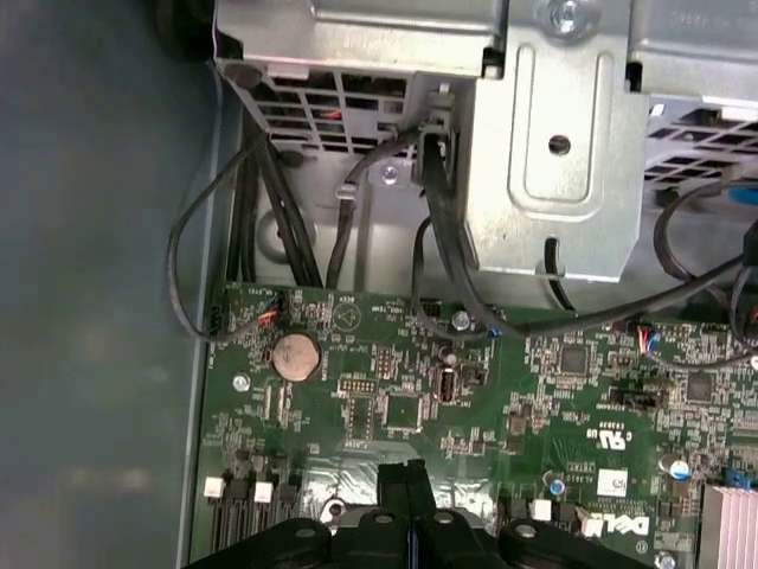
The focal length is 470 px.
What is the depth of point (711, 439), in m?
0.209
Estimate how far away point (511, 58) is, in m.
0.127
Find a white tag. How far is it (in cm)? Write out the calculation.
Location: (612, 481)
Endpoints: (597, 481), (626, 483)
Span in pixels = sqrt((626 - 597)^2 + (483 - 481)^2) = 29 px
Actual span: about 1.3 cm
Depth = focal length * actual span / span in pixels = 470 * 1.3 / 29 = 21.1 cm
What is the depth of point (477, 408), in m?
0.208
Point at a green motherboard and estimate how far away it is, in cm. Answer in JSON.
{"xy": [354, 468], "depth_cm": 20.7}
